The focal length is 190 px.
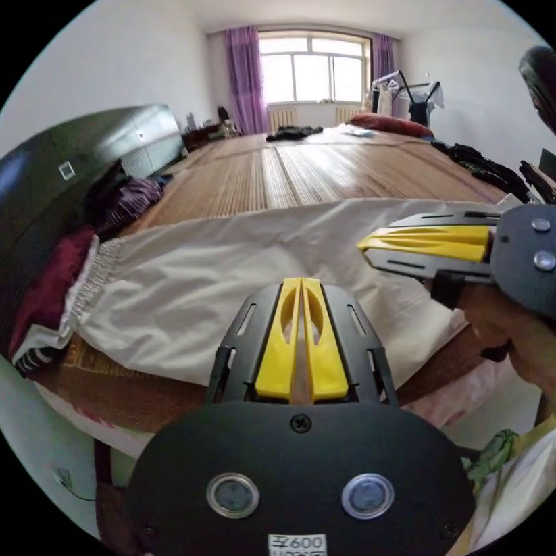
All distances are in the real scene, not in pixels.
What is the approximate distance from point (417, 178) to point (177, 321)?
3.637 ft

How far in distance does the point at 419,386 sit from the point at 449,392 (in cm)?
6.9

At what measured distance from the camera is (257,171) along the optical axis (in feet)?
2.994

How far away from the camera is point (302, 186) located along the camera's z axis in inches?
27.90

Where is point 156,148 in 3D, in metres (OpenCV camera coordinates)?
(-1.503, -1.528, 1.721)

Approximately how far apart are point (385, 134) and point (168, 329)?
2395 mm

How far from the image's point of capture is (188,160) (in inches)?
65.26

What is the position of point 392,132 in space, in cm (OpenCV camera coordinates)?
(125.3, -166.8, 152.7)

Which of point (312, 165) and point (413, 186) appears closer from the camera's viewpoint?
point (413, 186)

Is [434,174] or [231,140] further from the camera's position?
[231,140]

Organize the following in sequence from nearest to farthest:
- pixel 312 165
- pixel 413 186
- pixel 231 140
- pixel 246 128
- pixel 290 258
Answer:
pixel 290 258 < pixel 413 186 < pixel 312 165 < pixel 231 140 < pixel 246 128

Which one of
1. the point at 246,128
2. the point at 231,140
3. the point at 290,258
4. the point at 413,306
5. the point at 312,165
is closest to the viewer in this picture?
the point at 413,306

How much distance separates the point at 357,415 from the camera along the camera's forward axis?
4.6 cm

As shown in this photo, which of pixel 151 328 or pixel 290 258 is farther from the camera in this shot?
pixel 290 258

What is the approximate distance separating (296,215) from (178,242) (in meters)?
0.305

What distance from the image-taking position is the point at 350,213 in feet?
1.486

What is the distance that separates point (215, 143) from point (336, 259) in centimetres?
281.4

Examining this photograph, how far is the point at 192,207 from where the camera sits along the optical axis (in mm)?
723

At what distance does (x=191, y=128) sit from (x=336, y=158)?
3196 millimetres

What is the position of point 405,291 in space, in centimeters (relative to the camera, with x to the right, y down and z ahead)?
(22.5, 2.4, 29.1)

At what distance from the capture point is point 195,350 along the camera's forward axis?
0.833 ft

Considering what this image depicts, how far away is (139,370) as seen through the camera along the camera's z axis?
10.00 inches

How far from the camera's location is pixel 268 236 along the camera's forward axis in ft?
1.415
